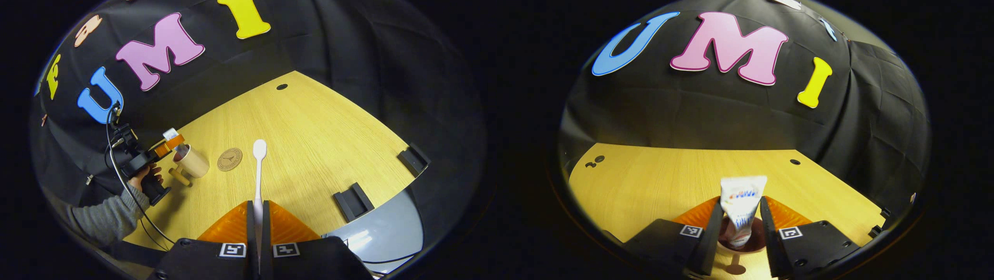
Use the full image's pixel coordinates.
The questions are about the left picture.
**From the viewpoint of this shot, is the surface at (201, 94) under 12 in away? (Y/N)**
N

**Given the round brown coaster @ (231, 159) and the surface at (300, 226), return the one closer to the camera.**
The surface at (300, 226)

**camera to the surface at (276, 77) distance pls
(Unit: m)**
0.733 m

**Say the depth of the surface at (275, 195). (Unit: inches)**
11.8 in

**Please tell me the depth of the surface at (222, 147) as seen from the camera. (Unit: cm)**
52.5 cm

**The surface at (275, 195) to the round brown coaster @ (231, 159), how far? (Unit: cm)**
19.8 cm

